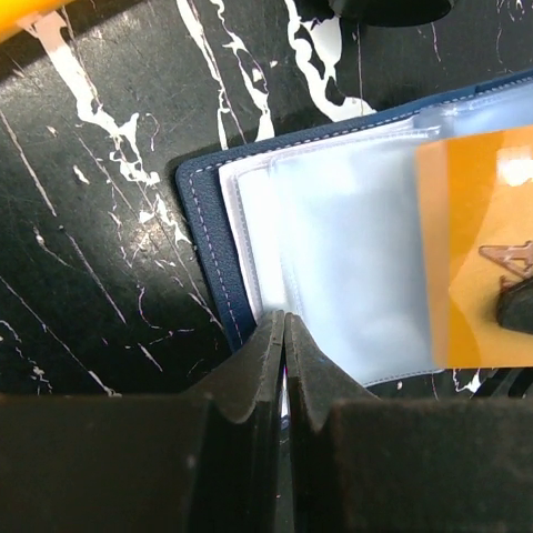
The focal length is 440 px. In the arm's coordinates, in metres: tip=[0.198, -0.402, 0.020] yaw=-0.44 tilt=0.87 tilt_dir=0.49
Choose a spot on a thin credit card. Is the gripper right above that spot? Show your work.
Thin credit card: at (516, 200)
Where the gripper would land: (272, 318)
Gap right in the picture ≈ 0.045 m
Gap up in the picture ≈ 0.043 m
Picture right, in the arm's axes = (cos(yaw), sin(yaw)) = (cos(-0.44), sin(-0.44)) = (0.905, -0.426)
Picture up, in the arm's axes = (-sin(yaw), cos(yaw)) = (0.426, 0.905)
Move = gap right * picture right + gap up * picture up = 0.045 * (0.905, -0.426) + 0.043 * (0.426, 0.905) = (0.059, 0.020) m
Target = tip + move = (0.198, -0.402) + (0.059, 0.020) = (0.257, -0.382) m
Length of the move = sqrt(0.059^2 + 0.020^2) = 0.062 m
Lined up (within 0.02 m)? 0.062 >= 0.02, so no
